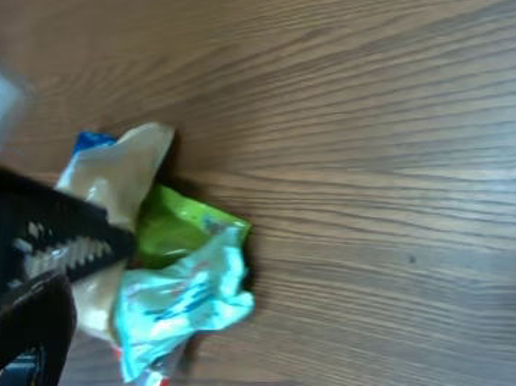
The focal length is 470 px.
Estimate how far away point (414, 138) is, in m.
0.342
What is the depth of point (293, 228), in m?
0.383
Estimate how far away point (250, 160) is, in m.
0.414
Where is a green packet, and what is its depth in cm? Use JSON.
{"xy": [180, 222], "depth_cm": 42.1}
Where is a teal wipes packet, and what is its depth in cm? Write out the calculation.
Location: (180, 300)
Edge pixels: (116, 331), (243, 278)
Size in pixels = sqrt((243 - 116)^2 + (331 - 278)^2) = 138 px
Physical size ≈ 11.2 cm
Depth = focal length * physical size / size in pixels = 470 * 11.2 / 138 = 38.1 cm
